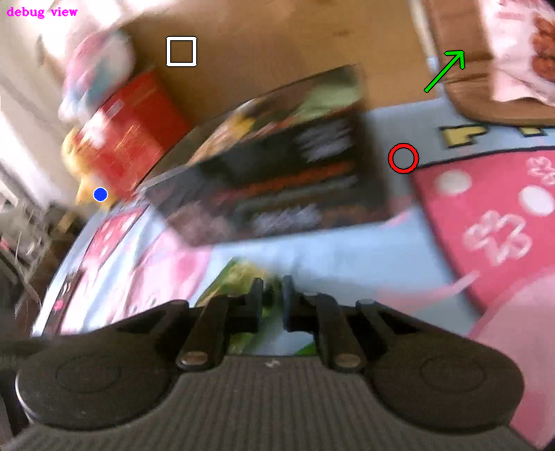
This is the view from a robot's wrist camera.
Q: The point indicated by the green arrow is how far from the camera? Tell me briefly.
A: 0.216 meters or so.
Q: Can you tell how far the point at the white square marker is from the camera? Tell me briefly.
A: 0.345 meters, roughly.
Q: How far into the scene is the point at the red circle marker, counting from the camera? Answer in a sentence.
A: Its depth is about 0.201 meters.
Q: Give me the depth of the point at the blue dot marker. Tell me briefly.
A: Somewhere near 0.513 meters.
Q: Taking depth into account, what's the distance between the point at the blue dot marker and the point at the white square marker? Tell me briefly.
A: Around 0.377 meters, point to point.
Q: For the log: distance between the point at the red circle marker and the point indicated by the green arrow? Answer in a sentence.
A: My estimate is 0.222 meters.
